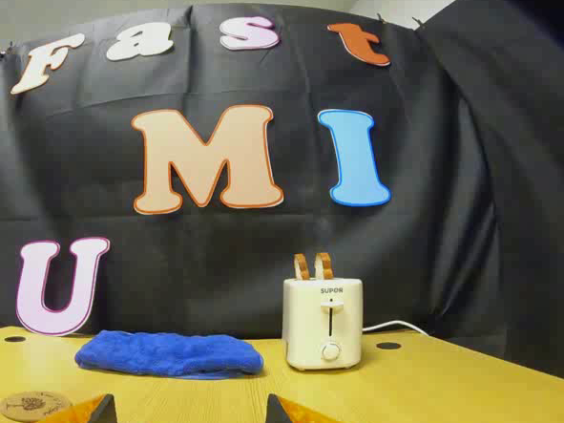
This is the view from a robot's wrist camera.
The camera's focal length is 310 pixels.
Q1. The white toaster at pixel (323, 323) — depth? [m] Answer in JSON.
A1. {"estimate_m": 0.450}

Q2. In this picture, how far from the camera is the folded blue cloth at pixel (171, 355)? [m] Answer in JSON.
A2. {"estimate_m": 0.435}

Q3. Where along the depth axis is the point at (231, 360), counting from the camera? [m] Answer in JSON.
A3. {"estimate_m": 0.420}

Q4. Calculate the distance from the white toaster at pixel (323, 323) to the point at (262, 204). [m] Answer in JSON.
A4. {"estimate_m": 0.381}

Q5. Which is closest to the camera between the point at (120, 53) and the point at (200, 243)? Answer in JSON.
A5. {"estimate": "point at (200, 243)"}

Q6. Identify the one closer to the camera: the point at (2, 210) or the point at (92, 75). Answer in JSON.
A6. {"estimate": "point at (2, 210)"}

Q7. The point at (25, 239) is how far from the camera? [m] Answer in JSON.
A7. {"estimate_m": 0.628}

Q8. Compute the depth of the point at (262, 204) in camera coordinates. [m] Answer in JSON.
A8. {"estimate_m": 0.744}

